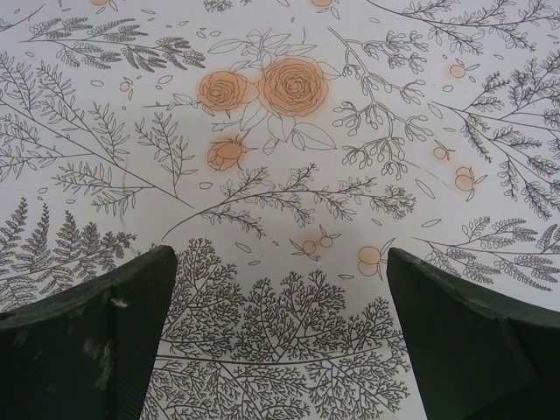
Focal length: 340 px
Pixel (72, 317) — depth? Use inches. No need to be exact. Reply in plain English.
Looking through the camera, pixel (72, 317) is about 3 in away.
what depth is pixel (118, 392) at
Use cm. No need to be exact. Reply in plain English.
Relative to the camera, pixel (118, 392) sits at a depth of 9 cm.
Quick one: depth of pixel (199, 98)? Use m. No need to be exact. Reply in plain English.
The depth of pixel (199, 98) is 0.20 m.
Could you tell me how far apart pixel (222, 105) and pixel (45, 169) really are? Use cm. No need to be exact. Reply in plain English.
Pixel (45, 169) lies at a distance from pixel (222, 105) of about 10 cm.
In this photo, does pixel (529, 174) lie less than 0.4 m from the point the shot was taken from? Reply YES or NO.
YES
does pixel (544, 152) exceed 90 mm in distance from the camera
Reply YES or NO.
YES
